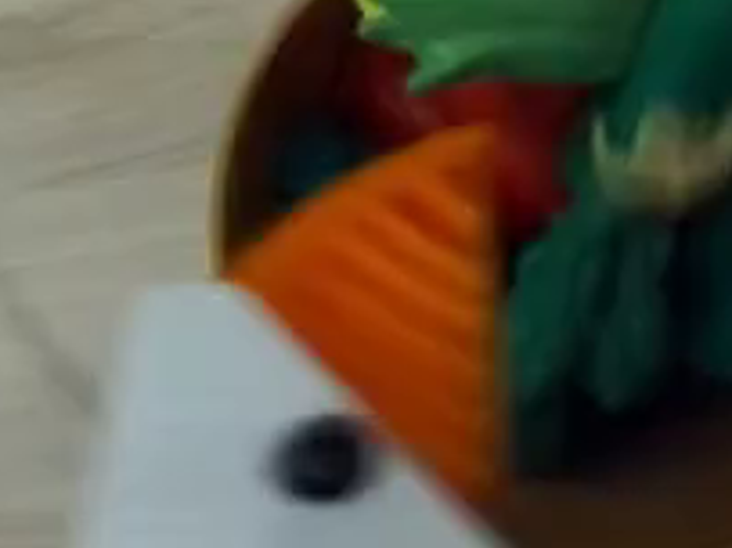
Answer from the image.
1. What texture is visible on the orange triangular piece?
Its surface has a series of roughly parallel ridges.
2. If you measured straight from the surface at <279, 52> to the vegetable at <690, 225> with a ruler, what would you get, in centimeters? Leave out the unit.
8.7
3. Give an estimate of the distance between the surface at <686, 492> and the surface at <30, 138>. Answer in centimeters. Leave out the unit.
18.8
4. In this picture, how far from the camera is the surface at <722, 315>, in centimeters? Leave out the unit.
25.8
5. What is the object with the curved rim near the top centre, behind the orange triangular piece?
A brown, rounded container
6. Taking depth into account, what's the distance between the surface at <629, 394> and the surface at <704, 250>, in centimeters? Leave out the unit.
3.4
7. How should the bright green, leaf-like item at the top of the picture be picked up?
It should be grasped gently, taking care not to disturb the items beneath it.
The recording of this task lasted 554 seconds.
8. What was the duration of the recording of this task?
The recording lasted 554 seconds.
